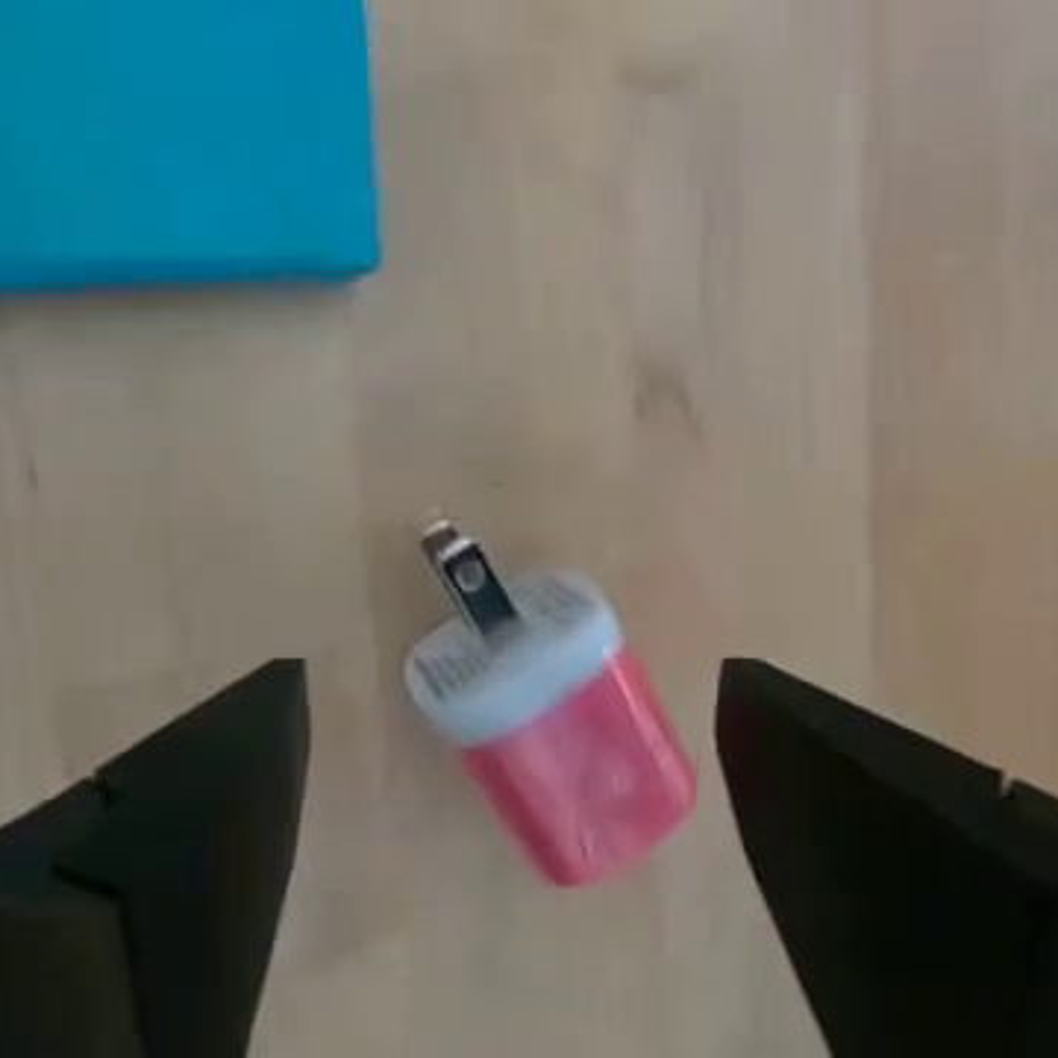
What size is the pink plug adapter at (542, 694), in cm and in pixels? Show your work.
Real span ~ 5.6 cm
Endpoints: (423, 532), (653, 845)
Span in pixels = sqrt((653 - 423)**2 + (845 - 532)**2) = 388 px
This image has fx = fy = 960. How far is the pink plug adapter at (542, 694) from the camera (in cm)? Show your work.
Depth = focal length * real span / span in pixels = 960 * 5.6 / 388 = 13.9 cm
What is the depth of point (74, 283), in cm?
11.8
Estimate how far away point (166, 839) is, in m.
0.07
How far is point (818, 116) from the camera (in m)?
0.17
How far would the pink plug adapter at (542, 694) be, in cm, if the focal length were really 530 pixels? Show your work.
Depth = focal length * real span / span in pixels = 530 * 5.6 / 388 = 7.6 cm
